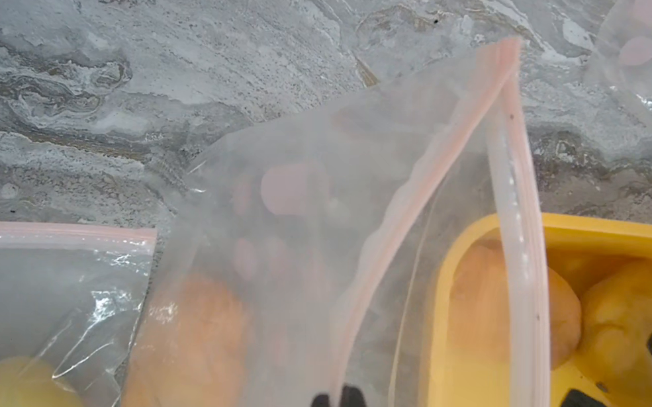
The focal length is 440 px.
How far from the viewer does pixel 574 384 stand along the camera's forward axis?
0.28 m

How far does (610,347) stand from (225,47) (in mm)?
308

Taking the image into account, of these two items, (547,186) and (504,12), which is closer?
(547,186)

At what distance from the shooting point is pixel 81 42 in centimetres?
31.7

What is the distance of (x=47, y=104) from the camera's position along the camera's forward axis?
0.31 m

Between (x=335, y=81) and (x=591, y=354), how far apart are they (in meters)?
0.23

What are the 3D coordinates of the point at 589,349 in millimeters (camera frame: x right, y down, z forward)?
(153, 78, 262)

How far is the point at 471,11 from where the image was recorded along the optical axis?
34.9cm

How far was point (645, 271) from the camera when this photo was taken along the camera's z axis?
275mm

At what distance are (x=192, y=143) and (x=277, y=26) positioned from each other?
0.345 ft

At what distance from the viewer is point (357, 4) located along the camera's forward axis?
0.34 metres

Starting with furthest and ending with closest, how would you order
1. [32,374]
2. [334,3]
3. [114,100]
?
[334,3], [114,100], [32,374]

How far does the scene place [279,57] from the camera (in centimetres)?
32.7

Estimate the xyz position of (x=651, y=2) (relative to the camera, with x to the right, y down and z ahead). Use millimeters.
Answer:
(275, -159, 353)

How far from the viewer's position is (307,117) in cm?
31.8

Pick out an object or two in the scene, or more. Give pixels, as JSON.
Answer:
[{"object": "zipper bag", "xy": [318, 164]}]

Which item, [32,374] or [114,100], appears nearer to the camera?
[32,374]

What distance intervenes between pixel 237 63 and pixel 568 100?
26.0cm
